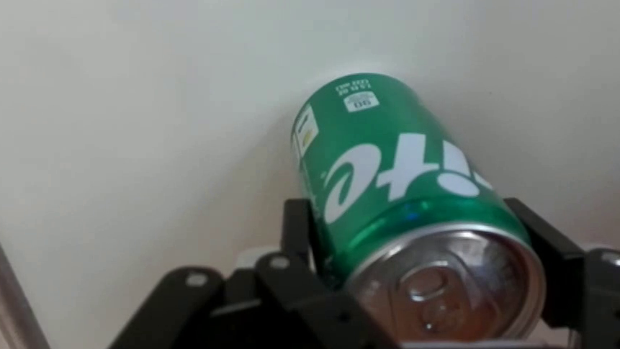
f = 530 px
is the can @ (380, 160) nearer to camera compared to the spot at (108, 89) Yes.
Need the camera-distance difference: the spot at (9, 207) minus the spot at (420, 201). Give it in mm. 81 mm.
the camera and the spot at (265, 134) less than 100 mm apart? No.
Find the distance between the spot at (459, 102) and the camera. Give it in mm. 226 mm.
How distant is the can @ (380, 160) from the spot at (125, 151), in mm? 111 mm.
